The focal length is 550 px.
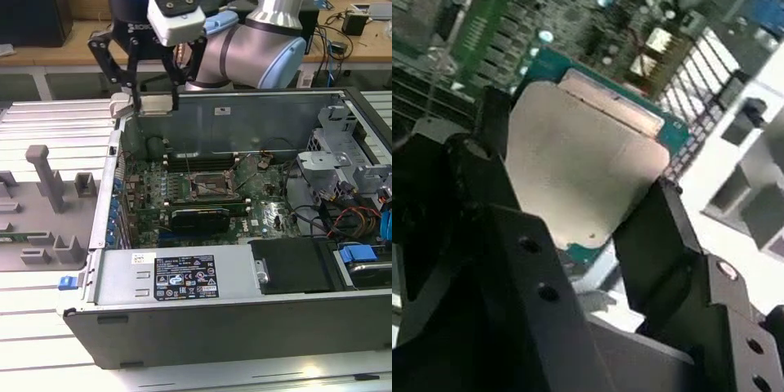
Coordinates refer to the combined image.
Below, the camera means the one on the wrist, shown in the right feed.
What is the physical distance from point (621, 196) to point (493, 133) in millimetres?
43

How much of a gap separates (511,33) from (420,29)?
5.7cm

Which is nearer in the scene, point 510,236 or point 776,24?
point 510,236

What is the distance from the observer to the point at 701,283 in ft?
0.39

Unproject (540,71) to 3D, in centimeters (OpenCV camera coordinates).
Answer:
(-1.2, -3.0, 13.3)

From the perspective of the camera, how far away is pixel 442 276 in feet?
0.31

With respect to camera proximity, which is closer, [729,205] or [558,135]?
[558,135]

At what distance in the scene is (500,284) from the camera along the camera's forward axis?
0.254 feet

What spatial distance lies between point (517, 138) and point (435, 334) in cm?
7.4

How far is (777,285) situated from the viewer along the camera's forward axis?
1.597 feet

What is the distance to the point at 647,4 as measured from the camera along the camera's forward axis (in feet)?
1.09

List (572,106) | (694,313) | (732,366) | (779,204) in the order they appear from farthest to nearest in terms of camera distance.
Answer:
(779,204), (572,106), (694,313), (732,366)

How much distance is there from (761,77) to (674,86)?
0.371 ft

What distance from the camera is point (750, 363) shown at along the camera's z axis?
0.301 ft

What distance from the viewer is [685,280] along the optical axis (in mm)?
127

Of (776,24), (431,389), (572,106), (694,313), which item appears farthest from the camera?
(776,24)

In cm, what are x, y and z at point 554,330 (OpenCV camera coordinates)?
(-0.4, 1.8, 7.3)

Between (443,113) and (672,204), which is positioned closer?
(672,204)

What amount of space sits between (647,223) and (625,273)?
0.048 ft

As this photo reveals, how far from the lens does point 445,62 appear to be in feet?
1.13

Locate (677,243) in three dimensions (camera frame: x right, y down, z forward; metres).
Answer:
(0.021, 0.011, 0.134)

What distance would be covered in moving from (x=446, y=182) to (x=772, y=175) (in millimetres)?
357

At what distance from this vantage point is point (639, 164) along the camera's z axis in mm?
146
